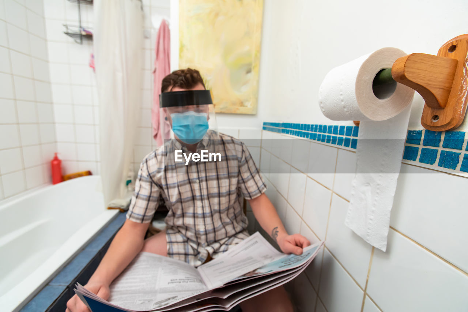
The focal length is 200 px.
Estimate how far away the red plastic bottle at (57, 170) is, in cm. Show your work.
Edges: (55, 152), (57, 183)
Actual size ≈ 24.9 cm
Apparent size = √((57 − 55)² + (183 − 152)²) = 31 px
Distance = focal length × actual size ÷ apparent size = 200 × 24.9 ÷ 31 = 160.6 cm
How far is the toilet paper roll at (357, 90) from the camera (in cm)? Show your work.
Edges: (318, 90), (414, 90)
Actual size ≈ 13.9 cm
Apparent size = 414 − 318 = 96 px
Distance = focal length × actual size ÷ apparent size = 200 × 13.9 ÷ 96 = 29.0 cm
